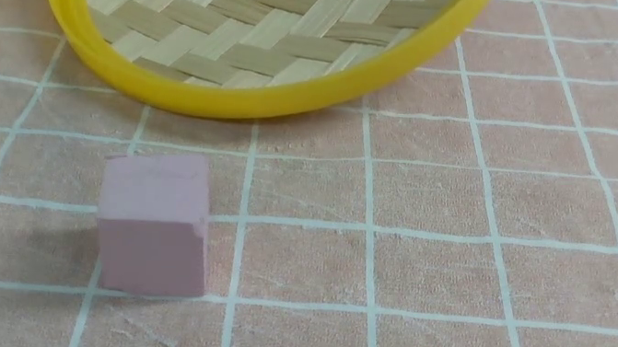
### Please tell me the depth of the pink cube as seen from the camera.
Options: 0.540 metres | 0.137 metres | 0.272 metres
0.272 metres

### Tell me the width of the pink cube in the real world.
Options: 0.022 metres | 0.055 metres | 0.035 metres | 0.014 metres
0.035 metres

